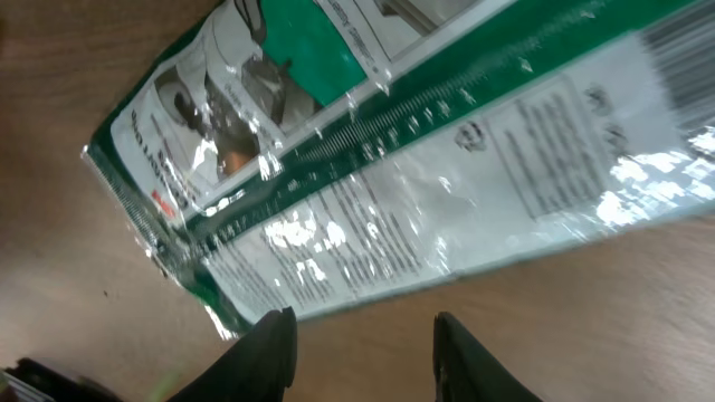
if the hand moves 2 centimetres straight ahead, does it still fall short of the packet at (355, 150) yes
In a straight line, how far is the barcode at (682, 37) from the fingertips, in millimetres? 102
